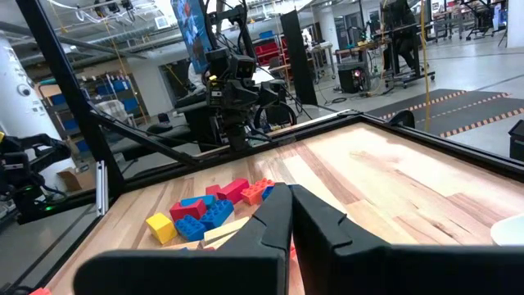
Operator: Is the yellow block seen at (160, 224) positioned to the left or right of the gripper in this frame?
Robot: left
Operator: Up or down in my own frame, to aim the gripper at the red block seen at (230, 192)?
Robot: down
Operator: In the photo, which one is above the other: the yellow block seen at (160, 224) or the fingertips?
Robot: the fingertips
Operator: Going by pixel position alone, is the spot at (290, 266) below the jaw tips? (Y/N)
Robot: Y
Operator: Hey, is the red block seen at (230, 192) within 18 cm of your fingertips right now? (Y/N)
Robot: N
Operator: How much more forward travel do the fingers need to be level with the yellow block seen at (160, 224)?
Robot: 0.284 m
